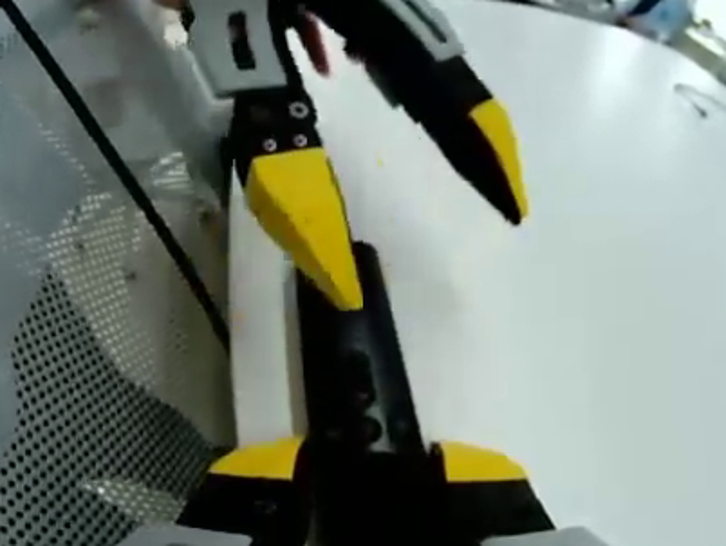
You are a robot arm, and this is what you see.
Estimate the distance from the camera to the white table at (651, 281). (in m) Return JSON. Answer: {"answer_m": 0.173}
I want to know how far the black remote control at (358, 404) is from the camera. (in m) Return JSON. Answer: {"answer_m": 0.109}
Give the depth of the surface at (237, 297) relative to the camera. (in m) Return JSON. Answer: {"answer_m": 0.162}
Are the camera and the surface at (239, 413) less than 0.08 m apart? Return JSON. Answer: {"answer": false}
What's farther from the viewpoint: the surface at (627, 396) or the surface at (533, 212)? Return JSON. Answer: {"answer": "surface at (533, 212)"}
Give the depth of the surface at (365, 163) relative to the camera. (in m) Return JSON. Answer: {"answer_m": 0.224}
Which is nearest the camera out of the surface at (660, 178) and the surface at (304, 364)? Return JSON. Answer: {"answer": "surface at (304, 364)"}
How far is the surface at (365, 163) away from the white table at (651, 281)? (in m) Return JSON. Answer: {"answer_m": 0.185}
